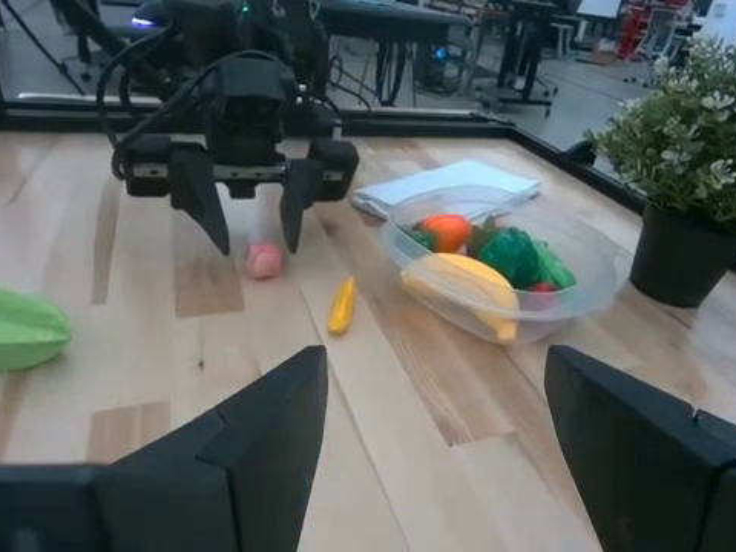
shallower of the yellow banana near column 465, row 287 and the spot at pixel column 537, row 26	yellow banana near column 465, row 287
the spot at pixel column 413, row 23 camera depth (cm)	116.3
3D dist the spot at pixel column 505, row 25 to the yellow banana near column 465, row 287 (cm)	488.6
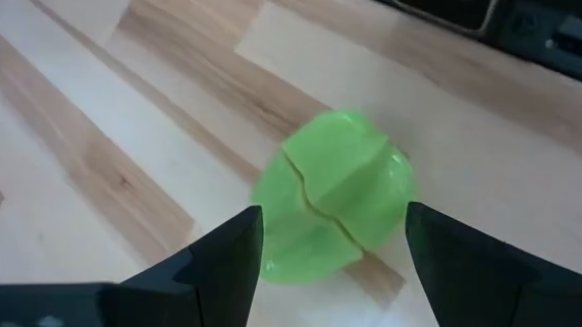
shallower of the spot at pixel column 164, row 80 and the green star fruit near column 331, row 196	green star fruit near column 331, row 196
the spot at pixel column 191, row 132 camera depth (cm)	19.3
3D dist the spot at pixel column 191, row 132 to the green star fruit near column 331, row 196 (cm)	11.4
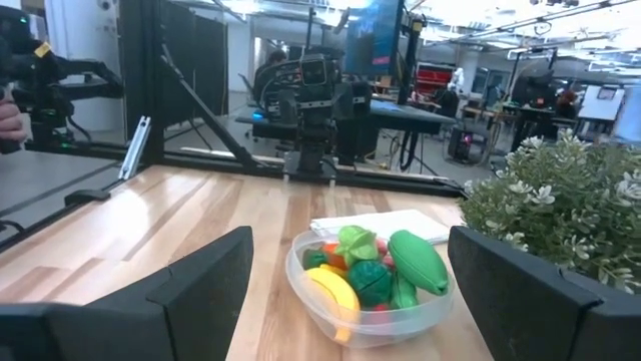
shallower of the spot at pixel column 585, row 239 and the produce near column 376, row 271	spot at pixel column 585, row 239
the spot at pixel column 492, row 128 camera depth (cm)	433.1
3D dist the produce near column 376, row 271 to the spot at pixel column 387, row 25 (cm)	95.0
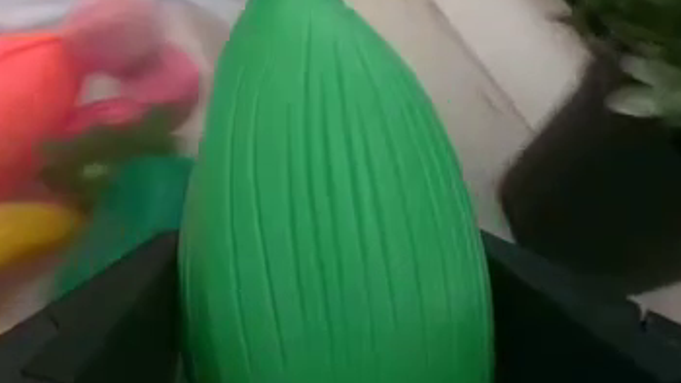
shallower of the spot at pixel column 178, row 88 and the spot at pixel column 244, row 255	spot at pixel column 244, row 255
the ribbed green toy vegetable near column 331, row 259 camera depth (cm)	7.8
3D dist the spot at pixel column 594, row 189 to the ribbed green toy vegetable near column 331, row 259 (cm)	15.3
